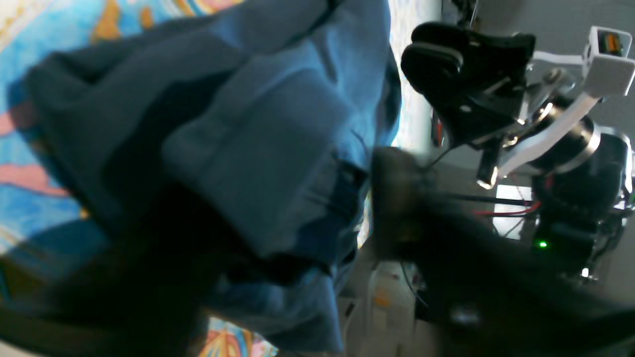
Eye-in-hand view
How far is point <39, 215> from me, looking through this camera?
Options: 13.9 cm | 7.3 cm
7.3 cm

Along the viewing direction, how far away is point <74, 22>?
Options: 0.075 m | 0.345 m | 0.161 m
0.075 m

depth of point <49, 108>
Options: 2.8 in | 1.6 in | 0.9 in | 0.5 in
2.8 in

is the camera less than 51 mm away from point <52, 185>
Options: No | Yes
No

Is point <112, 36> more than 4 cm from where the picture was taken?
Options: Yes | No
Yes

